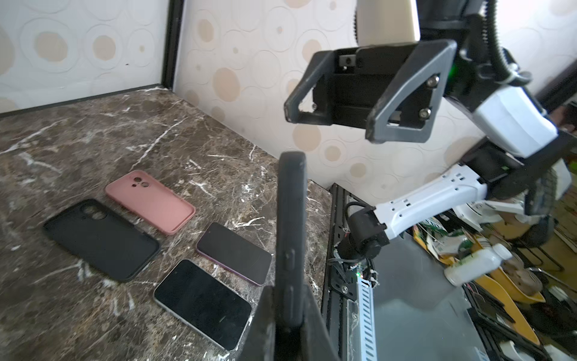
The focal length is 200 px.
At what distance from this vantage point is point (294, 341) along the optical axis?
0.069 metres

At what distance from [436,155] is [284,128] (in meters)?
0.513

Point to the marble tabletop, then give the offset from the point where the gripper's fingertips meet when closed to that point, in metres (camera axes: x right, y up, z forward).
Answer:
(77, 140), offset (-0.430, 0.129, 0.324)

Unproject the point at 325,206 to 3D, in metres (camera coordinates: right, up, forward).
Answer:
(0.128, -0.078, 0.659)

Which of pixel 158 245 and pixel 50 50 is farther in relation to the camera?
pixel 50 50

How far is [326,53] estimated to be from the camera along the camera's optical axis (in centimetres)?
18.5

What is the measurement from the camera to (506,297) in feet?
3.003

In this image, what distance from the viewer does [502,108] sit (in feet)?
0.849

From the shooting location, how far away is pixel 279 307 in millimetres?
71

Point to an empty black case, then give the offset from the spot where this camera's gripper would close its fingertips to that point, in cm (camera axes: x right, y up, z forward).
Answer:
(100, 238), offset (-29.2, -3.4, 22.4)

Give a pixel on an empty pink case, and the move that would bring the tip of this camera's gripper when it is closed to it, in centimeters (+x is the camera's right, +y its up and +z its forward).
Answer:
[149,201], offset (-26.5, 1.4, 30.1)

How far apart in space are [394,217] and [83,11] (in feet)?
2.615

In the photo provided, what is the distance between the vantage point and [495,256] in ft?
1.981

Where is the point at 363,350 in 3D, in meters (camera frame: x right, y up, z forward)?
(0.151, -0.305, 0.390)

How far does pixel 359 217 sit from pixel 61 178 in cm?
57.8

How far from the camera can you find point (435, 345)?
0.481m

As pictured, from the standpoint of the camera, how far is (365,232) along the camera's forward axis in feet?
1.425

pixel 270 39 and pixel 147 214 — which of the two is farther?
pixel 270 39

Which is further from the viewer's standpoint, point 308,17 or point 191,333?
point 308,17

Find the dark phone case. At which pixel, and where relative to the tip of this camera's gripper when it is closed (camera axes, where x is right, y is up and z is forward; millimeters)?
[290, 219], offset (2, 39, -25)

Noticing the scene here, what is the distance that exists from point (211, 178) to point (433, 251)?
2.668 feet
